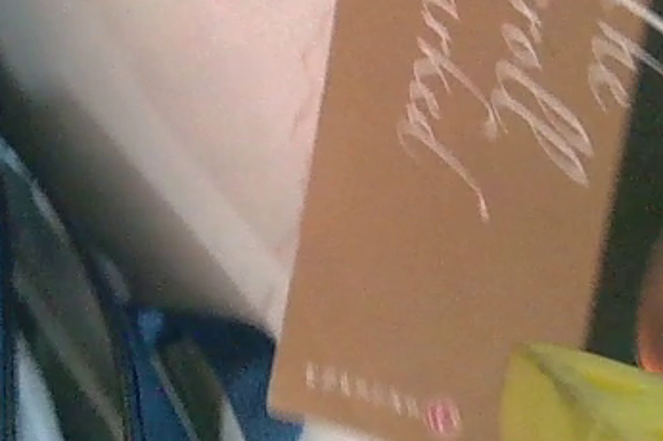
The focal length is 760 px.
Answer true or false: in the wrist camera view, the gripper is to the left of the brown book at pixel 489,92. True
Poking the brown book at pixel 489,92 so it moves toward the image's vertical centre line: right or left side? Right
